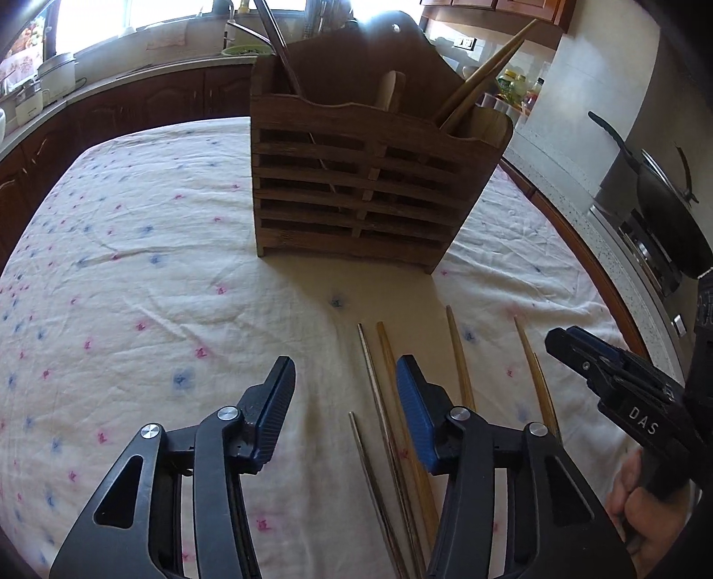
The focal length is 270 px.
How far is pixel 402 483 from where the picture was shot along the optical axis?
118 millimetres

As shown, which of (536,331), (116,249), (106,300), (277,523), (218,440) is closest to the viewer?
(218,440)

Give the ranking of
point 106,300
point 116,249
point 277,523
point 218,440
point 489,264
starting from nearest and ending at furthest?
point 218,440 → point 277,523 → point 106,300 → point 116,249 → point 489,264

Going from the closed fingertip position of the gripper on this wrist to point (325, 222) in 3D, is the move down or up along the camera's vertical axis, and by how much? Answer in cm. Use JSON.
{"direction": "up", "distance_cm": 8.0}

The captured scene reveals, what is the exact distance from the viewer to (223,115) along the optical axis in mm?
906

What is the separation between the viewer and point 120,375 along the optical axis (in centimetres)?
11.7

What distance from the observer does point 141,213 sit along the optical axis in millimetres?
197

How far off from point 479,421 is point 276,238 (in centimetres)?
16.3

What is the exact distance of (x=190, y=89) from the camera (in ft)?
2.462

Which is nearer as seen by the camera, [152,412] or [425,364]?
[152,412]

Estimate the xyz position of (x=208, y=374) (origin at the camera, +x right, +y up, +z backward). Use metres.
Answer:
(-0.074, -0.045, -0.134)

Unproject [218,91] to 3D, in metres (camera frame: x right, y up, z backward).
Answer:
(-0.505, 0.813, -0.810)

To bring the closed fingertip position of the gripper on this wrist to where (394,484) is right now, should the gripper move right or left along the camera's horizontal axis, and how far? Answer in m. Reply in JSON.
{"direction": "right", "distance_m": 0.027}

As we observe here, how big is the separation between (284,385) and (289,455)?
4.9 centimetres

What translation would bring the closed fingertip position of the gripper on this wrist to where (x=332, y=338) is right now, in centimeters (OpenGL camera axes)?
(-0.6, 0.7, -3.4)

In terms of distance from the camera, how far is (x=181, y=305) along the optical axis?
15.5 cm

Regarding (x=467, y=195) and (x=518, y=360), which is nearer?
(x=467, y=195)

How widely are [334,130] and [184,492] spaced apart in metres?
0.200

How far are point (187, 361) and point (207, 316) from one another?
0.032m

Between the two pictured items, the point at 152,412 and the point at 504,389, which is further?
the point at 504,389

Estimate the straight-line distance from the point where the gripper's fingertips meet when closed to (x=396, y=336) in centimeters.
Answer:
5.7

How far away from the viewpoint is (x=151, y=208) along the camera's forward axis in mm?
204

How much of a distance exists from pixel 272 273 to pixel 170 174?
0.629ft

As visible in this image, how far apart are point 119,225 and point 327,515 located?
273mm

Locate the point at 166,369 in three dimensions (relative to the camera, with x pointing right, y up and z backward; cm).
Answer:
(-10.0, -4.4, -12.9)

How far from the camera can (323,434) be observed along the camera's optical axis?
12.9cm

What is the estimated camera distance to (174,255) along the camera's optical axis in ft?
0.582
